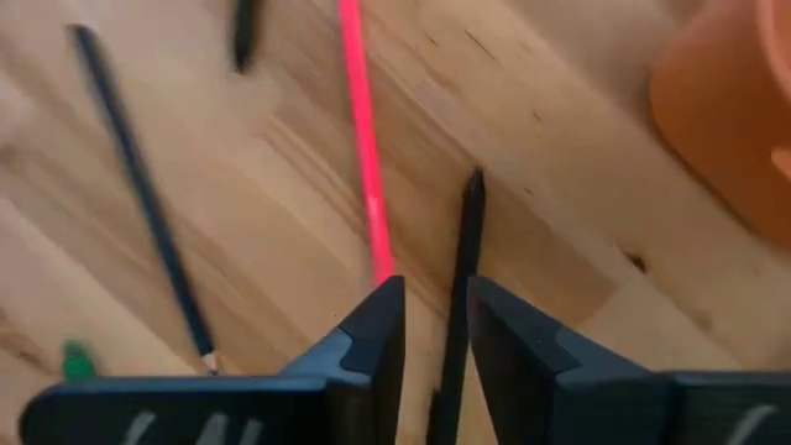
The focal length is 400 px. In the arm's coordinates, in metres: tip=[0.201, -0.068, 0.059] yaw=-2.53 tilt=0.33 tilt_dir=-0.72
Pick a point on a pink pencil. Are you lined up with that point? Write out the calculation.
Pink pencil: at (383, 263)
Spot straight below the gripper: (440, 258)
Gap right in the picture: about -0.025 m
Gap up in the picture: about -0.002 m
Picture right, in the arm's axes = (cos(yaw), sin(yaw)) = (cos(-2.53), sin(-2.53)) = (-0.819, -0.574)
Picture up, in the arm's axes = (-sin(yaw), cos(yaw)) = (0.574, -0.819)
Move = gap right * picture right + gap up * picture up = -0.025 * (-0.819, -0.574) + (-0.002) * (0.574, -0.819) = (0.019, 0.016) m
Target = tip + move = (0.201, -0.068) + (0.019, 0.016) = (0.220, -0.052) m
Length of the move = sqrt(0.019^2 + 0.016^2) = 0.025 m
Lined up (within 0.02 m)? 0.025 >= 0.02, so no
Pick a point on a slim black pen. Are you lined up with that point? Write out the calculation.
Slim black pen: at (97, 69)
Spot straight below the gripper: (440, 258)
Gap right in the picture: about -0.162 m
Gap up in the picture: about 0.088 m
Picture right, in the arm's axes = (cos(yaw), sin(yaw)) = (cos(-2.53), sin(-2.53)) = (-0.819, -0.574)
Picture up, in the arm's axes = (-sin(yaw), cos(yaw)) = (0.574, -0.819)
Move = gap right * picture right + gap up * picture up = -0.162 * (-0.819, -0.574) + 0.088 * (0.574, -0.819) = (0.183, 0.021) m
Target = tip + move = (0.201, -0.068) + (0.183, 0.021) = (0.384, -0.047) m
Length of the move = sqrt(0.183^2 + 0.021^2) = 0.184 m
Lined up (within 0.02 m)? 0.184 >= 0.02, so no
